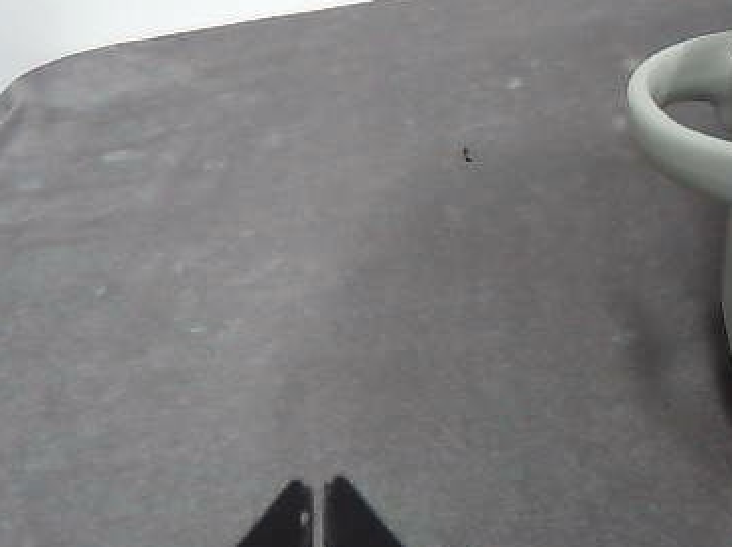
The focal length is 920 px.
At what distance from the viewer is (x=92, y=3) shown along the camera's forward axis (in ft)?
2.405

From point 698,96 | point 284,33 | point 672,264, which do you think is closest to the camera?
point 698,96

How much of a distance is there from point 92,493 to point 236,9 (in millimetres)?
507

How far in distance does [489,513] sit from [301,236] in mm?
198

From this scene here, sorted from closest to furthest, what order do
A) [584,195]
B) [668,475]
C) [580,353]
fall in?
[668,475] < [580,353] < [584,195]

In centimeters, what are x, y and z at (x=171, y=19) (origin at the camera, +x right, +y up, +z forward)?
(-15.6, 20.5, 73.8)

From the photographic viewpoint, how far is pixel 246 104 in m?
0.612

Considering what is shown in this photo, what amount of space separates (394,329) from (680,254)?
117 millimetres

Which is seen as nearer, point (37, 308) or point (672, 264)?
point (672, 264)

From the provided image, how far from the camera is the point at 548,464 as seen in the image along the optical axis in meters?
0.289

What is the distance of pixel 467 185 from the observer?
1.479ft

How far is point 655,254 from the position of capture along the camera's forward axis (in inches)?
14.68

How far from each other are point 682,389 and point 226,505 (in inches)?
6.07

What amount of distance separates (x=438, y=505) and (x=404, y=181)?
0.220 metres

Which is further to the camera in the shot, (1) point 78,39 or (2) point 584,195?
(1) point 78,39

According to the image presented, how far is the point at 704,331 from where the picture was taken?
1.079ft

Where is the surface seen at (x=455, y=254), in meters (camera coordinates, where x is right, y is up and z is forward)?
(0.039, 0.008, 0.400)

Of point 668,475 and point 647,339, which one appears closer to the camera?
point 668,475

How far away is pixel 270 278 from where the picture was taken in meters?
0.412

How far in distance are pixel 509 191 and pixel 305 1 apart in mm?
358

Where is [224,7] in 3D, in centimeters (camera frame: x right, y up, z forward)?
(-11.3, 21.2, 73.1)

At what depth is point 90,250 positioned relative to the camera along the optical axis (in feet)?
1.537

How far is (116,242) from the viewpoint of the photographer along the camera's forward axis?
0.470 meters
